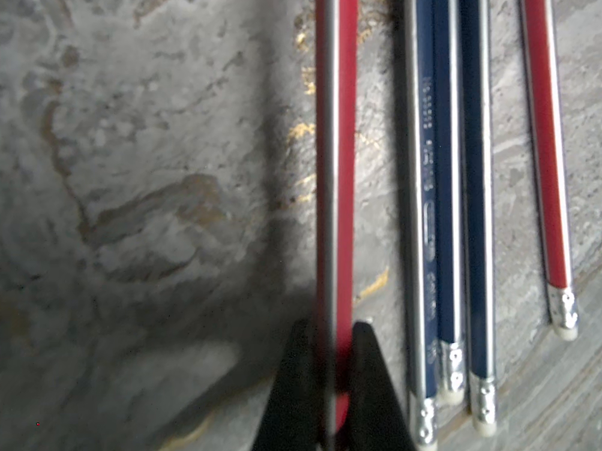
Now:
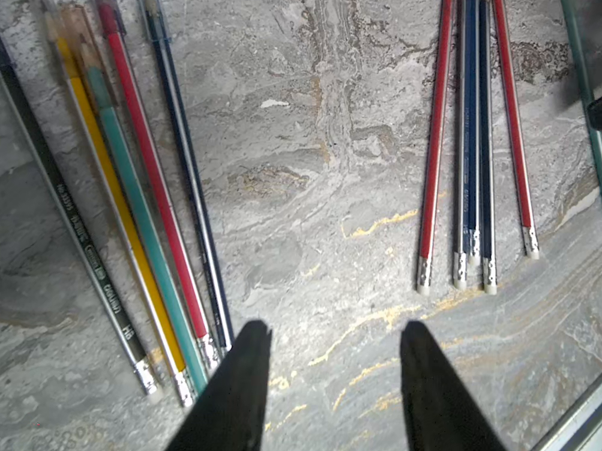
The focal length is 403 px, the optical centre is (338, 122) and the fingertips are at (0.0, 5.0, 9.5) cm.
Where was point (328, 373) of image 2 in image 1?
out of view
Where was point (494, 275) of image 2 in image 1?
[492, 390]
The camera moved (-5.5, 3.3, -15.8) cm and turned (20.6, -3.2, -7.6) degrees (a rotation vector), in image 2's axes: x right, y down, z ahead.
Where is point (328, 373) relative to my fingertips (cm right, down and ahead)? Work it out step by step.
In image 1: out of view, so can't triangulate
Depth ≈ 20.9 cm
Right of the camera ≈ -0.5 cm
Down from the camera ≈ 12.3 cm
Offset = (right, down, depth) - fingertips = (-0.5, 12.3, 20.9) - (0.0, 5.0, 9.5) = (-0.5, 7.3, 11.4) cm
Between the fingers? no
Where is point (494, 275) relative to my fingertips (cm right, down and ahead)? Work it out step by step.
In image 1: (492, 390)
Lens distortion: small
With the camera's turn undone = (492, 390) rotated by (-20.6, 3.2, 7.6) degrees = (527, 730)
Parallax in y = 730 - 275 = 455 px
Pixels from centre = 730 - 122 = 608 px
Depth = (focal length · move down - pixels from centre · move ahead) / parallax = (403 · 3.3 - 608 · (-15.8)) / 455 = (1329.9 - (-9606.4)) / 455 = 10936.3 / 455 = 24.0 cm
Right of the camera ≈ 9.4 cm
Down from the camera ≈ 8.6 cm
Offset = (right, down, depth) - fingertips = (9.4, 8.6, 24.0) - (0.0, 5.0, 9.5) = (9.4, 3.6, 14.5) cm
Between the fingers? no
